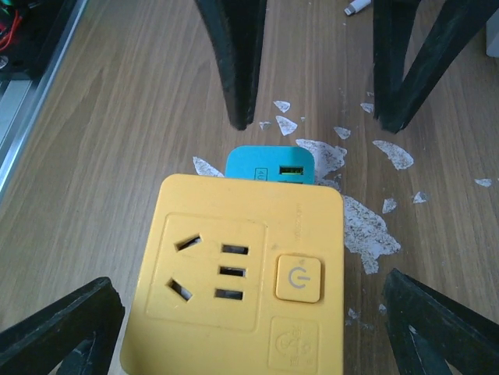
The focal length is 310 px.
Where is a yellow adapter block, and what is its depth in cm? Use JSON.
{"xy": [239, 291], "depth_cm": 8.5}
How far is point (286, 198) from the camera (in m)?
0.095
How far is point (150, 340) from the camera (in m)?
0.081
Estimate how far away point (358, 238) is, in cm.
17.6
